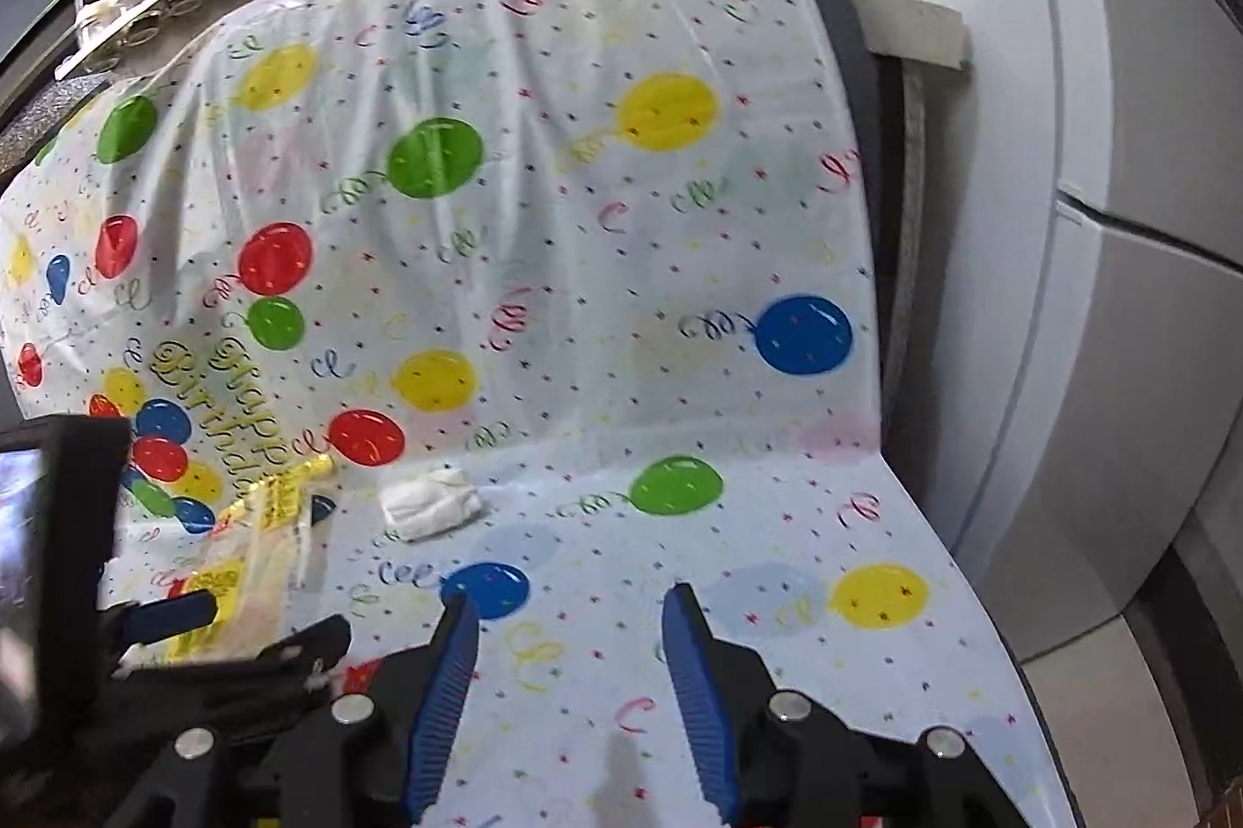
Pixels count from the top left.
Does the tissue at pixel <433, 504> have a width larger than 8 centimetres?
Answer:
No.
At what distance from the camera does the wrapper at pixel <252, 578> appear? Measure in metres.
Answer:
0.27 metres.
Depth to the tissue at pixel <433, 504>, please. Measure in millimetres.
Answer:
290 millimetres.
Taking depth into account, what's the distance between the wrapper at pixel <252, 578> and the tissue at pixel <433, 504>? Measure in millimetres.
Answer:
116 millimetres.
